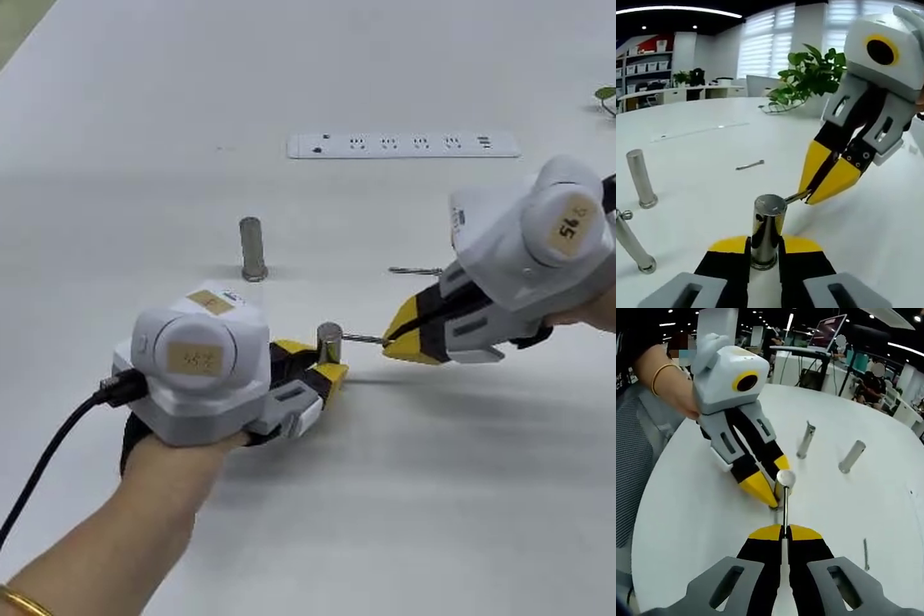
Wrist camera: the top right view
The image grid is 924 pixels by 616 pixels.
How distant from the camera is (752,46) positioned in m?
3.553

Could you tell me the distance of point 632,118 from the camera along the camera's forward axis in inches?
19.57

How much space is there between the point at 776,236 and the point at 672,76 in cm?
553.5

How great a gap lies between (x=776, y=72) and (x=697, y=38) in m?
3.456

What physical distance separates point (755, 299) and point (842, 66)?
0.839 meters

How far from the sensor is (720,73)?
4.680 m

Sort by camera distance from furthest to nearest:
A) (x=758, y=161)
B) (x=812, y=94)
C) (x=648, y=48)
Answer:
(x=648, y=48)
(x=812, y=94)
(x=758, y=161)

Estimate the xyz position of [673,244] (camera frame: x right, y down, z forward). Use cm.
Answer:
(-8.6, 8.1, 11.4)

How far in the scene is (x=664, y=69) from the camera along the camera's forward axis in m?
3.788

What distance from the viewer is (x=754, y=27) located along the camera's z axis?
3.363 meters

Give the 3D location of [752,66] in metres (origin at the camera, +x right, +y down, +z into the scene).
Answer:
(-0.398, -2.167, 3.704)

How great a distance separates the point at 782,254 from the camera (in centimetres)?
7.9

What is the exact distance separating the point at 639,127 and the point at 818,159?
52.4 cm

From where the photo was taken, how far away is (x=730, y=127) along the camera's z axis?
44.5 cm

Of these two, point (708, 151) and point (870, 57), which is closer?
point (870, 57)

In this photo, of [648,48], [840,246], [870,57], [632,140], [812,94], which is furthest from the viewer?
[648,48]

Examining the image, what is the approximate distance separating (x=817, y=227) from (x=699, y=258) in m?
0.122

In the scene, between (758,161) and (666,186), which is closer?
(666,186)

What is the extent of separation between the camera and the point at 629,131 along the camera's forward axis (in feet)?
1.157

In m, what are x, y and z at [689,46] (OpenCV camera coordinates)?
(-2.534, -3.547, 4.082)

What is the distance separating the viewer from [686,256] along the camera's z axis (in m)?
0.107

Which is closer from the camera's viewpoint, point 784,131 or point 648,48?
point 784,131

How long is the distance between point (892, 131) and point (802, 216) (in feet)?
0.421
